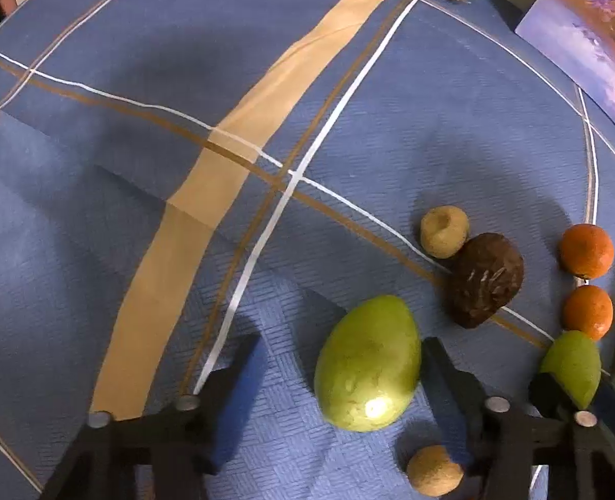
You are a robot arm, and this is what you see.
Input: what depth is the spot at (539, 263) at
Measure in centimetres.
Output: 15.0
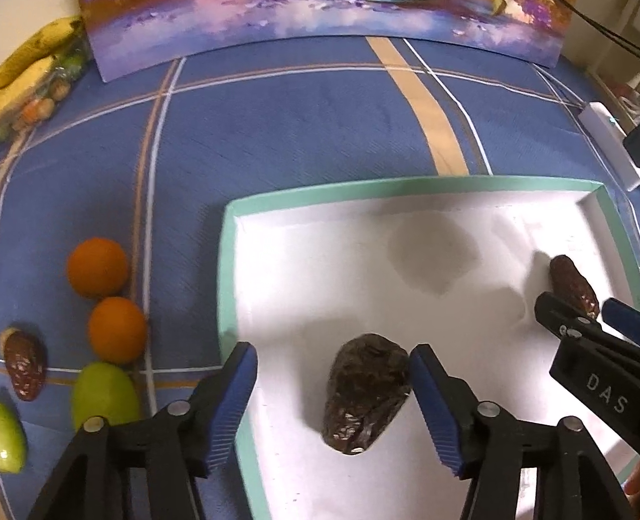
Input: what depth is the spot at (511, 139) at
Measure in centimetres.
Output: 20.9
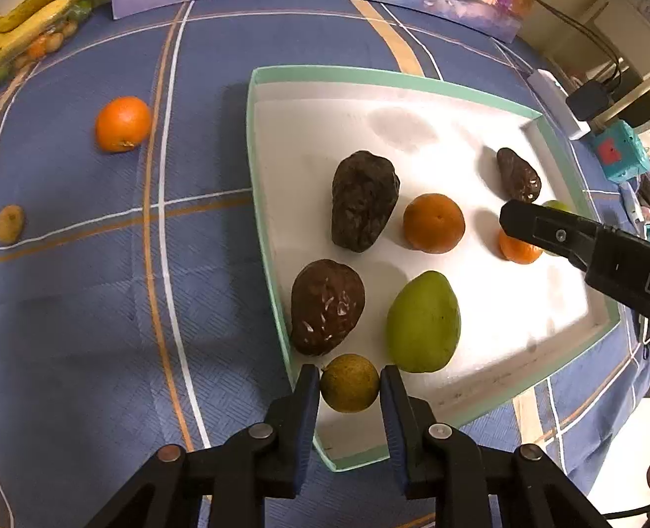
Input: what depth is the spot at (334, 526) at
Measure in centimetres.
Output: 11.9
